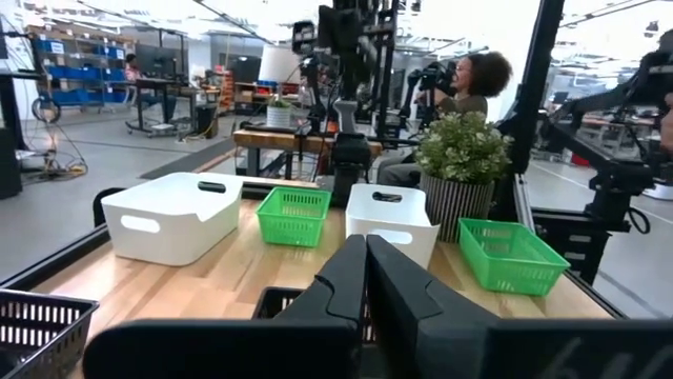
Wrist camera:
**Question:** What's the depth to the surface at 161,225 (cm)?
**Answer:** 45.1 cm

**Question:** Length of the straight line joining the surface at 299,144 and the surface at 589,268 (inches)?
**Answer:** 50.7 in

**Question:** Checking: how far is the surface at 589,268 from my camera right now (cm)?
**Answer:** 76.3 cm

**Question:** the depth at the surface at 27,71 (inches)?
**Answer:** 131.8 in

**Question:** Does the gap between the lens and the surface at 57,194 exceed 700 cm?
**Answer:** No

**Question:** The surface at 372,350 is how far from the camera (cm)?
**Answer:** 33.8 cm

